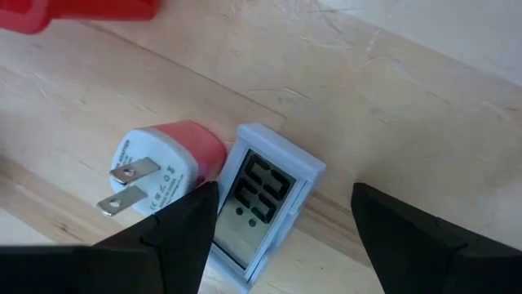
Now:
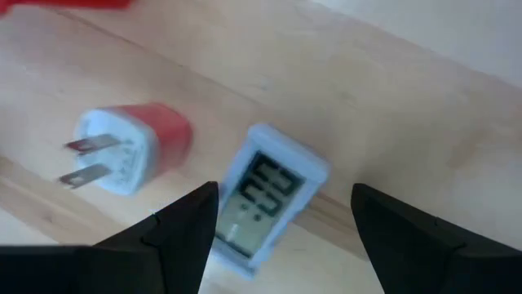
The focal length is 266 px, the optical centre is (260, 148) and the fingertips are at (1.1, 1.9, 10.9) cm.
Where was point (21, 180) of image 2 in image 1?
[36, 188]
